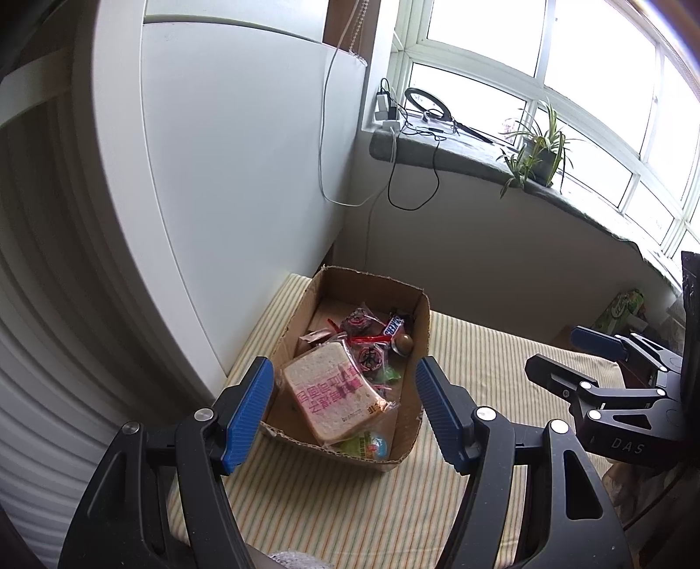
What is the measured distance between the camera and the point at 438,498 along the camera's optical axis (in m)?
0.225

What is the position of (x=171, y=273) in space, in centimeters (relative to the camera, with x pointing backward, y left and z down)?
(-17.9, 13.5, -1.4)

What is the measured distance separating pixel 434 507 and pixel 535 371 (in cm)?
21.7

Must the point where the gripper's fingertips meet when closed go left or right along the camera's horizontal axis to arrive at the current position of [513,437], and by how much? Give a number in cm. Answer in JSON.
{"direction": "right", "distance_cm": 5.1}

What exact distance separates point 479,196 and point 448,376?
20.10 inches

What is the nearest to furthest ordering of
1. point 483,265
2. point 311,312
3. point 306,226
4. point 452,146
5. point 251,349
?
point 251,349, point 311,312, point 306,226, point 452,146, point 483,265

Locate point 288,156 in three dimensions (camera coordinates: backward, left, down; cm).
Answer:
(-32.3, 7.6, -18.1)

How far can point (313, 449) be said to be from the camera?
219 mm

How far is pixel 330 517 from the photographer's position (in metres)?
0.205

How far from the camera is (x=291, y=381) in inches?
10.83

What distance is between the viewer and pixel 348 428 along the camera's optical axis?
244 mm

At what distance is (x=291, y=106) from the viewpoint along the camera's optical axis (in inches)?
10.89

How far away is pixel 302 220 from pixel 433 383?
0.413 m

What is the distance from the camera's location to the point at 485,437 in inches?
2.56

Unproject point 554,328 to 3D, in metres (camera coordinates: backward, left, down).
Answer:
(-0.811, -0.825, 0.144)

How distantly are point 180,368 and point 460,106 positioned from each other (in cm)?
148.5

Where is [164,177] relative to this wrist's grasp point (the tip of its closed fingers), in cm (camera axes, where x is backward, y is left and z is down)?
(-1.4, 12.5, -11.4)

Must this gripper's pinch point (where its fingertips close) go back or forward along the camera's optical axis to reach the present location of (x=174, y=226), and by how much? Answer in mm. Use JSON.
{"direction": "forward", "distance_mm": 43}

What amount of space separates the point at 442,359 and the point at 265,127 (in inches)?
15.07

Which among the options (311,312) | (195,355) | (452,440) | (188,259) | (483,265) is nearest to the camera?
(452,440)

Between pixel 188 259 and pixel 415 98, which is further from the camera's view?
pixel 415 98

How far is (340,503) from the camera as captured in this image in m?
0.218

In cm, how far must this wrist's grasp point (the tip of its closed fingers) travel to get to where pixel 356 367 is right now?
16.1

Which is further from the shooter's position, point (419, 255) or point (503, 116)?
point (503, 116)

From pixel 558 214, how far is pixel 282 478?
86.0cm

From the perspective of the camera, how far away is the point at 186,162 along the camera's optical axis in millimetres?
160

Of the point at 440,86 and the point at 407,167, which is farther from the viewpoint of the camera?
the point at 440,86
